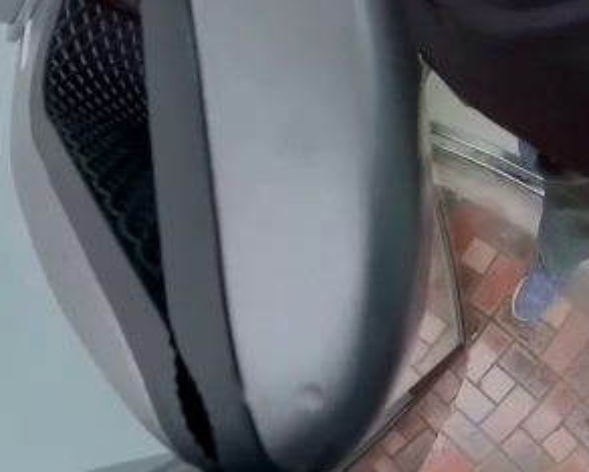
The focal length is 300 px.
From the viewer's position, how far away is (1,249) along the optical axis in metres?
0.22

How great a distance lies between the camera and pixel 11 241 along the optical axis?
230 millimetres

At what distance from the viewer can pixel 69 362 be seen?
0.29m

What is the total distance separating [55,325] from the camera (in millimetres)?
274

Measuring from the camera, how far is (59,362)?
27.7cm

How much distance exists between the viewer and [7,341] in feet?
0.74

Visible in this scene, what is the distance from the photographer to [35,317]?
253mm

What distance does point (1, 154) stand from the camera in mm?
216
